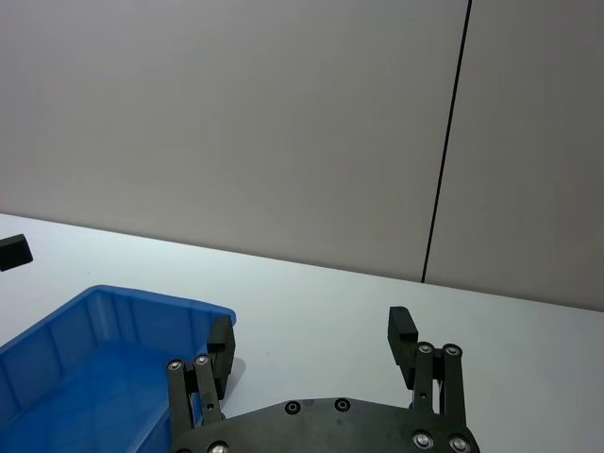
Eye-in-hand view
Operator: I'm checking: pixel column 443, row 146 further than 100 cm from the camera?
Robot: No
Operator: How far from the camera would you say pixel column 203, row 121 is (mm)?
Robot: About 580 mm
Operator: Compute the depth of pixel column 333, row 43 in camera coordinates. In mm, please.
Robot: About 484 mm
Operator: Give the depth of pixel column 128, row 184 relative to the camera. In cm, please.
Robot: About 66.6 cm
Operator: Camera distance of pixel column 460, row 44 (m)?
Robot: About 0.439 m
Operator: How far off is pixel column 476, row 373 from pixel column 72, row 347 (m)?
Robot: About 0.431 m
